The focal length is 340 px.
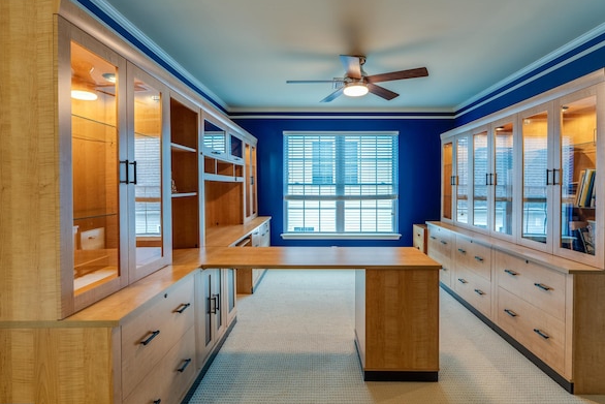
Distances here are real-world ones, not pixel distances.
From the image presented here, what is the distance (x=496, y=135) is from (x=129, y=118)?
334 cm

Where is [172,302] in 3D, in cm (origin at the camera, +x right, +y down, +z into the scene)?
(-72, 55, 186)

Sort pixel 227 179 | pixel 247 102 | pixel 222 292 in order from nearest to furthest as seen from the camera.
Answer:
pixel 222 292
pixel 227 179
pixel 247 102

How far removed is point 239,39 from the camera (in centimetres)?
293

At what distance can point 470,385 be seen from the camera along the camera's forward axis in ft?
7.51

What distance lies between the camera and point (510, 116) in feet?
10.5

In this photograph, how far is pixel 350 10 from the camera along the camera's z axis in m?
2.48

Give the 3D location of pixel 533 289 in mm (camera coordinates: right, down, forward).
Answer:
(1704, 651, 2566)

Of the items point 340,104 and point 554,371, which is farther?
point 340,104

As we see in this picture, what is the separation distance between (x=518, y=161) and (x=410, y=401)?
2232 millimetres

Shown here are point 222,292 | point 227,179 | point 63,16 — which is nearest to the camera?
point 63,16

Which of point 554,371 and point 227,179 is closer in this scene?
point 554,371

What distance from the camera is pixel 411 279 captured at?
2.22 m

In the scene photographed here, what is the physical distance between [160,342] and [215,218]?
115 inches

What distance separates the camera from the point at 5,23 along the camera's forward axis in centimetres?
132

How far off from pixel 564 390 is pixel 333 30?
9.90 feet

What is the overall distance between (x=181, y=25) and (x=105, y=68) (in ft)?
4.17

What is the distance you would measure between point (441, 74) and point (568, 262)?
2.43 m

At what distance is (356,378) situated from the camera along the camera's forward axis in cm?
235

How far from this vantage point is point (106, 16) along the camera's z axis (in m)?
2.37

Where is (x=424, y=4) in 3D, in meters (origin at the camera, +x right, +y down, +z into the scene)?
(0.84, -1.36, 2.41)

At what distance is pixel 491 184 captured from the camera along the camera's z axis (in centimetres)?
356

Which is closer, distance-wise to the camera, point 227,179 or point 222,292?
point 222,292
